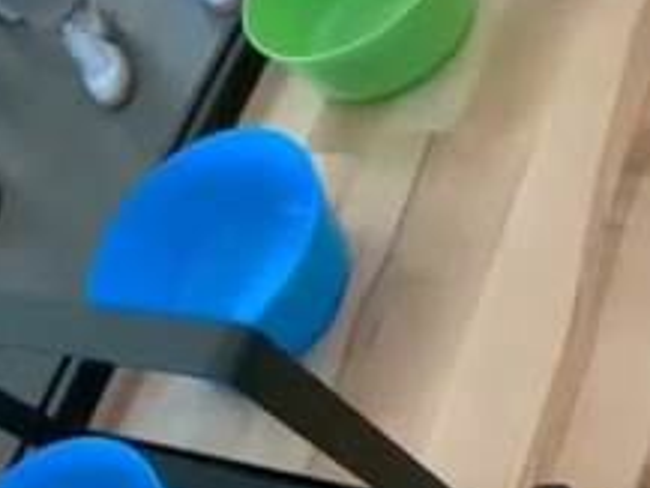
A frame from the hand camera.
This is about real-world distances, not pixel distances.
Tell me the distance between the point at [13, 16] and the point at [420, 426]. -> Just about 262.9 cm.
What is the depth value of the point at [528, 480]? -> About 34.2 cm from the camera.
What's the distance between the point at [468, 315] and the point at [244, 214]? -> That's roughly 13.8 cm.
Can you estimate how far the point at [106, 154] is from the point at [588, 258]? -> Roughly 197.2 cm.
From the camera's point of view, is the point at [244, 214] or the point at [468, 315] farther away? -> Farther: the point at [244, 214]
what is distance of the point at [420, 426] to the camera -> It's about 38.1 cm away.
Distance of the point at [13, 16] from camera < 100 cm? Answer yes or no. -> No
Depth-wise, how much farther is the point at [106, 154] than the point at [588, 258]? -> 188.1 cm more distance.
